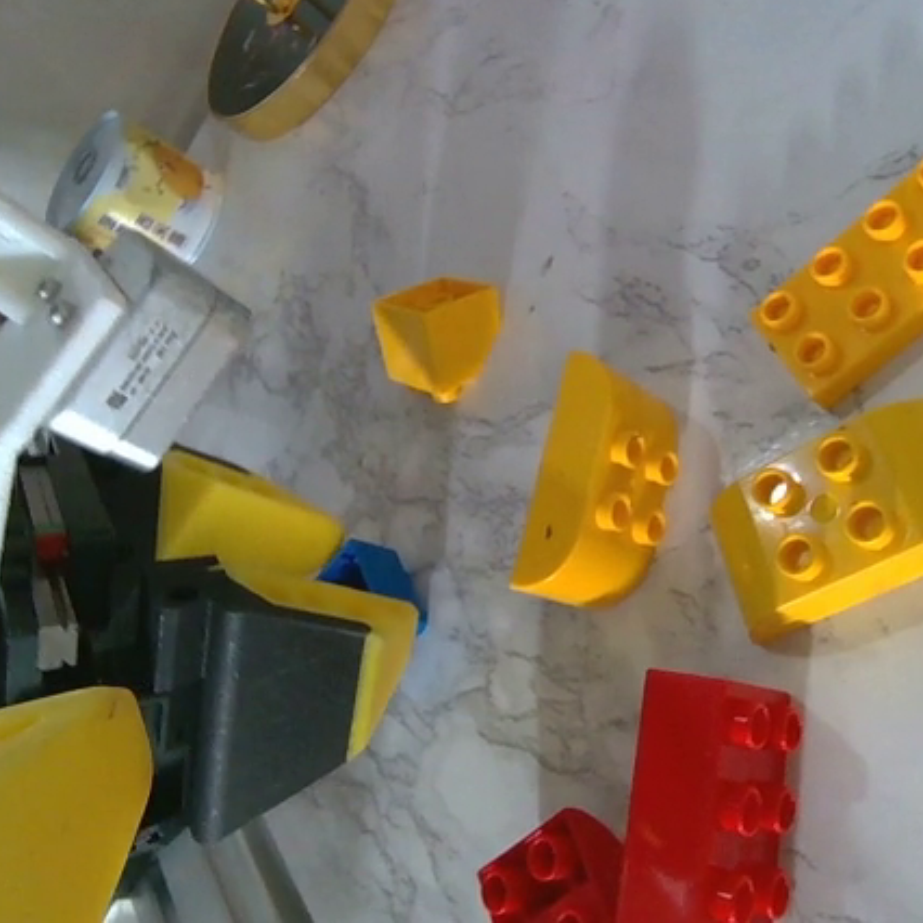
Gust hitting the red block seen at (713, 809) on its centre-facing side: would it move right or left in the photo? right
In a left-to-right mirrored copy of this picture, which half holds the small tin seen at (124, 180): left or right? right
